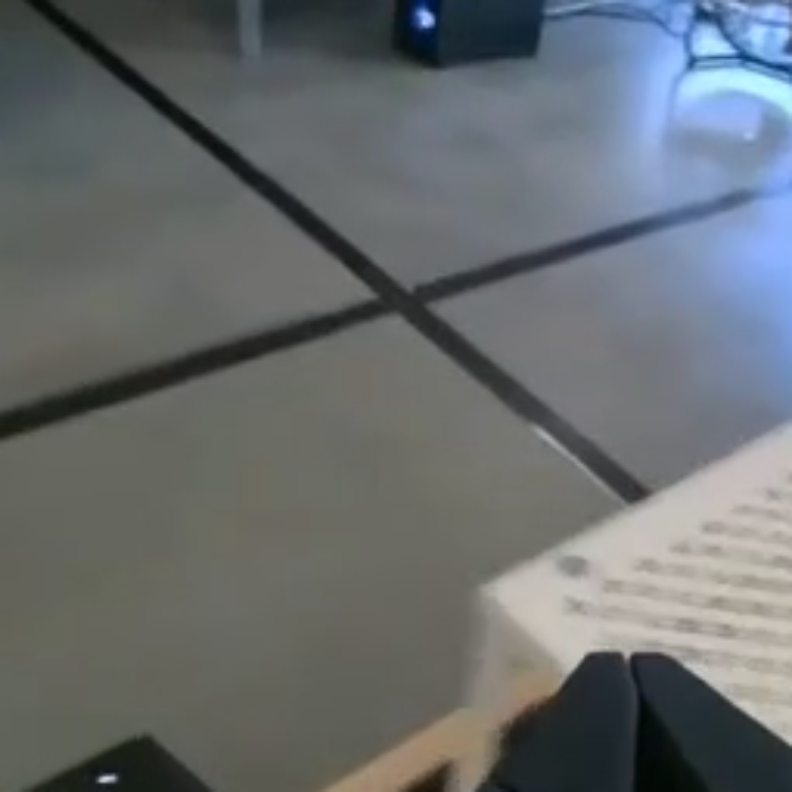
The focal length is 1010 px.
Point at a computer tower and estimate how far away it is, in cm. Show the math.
Position in the image: (448, 29)
Opposite edges: (396, 15), (541, 15)
Span in pixels = 541 - 396 = 145 px
Physical span ≈ 53.8 cm
Depth = focal length × physical span / span in pixels = 1010 × 53.8 / 145 = 374.7 cm
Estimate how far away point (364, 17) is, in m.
3.802
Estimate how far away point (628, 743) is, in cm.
8.2
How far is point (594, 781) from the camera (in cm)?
7.4
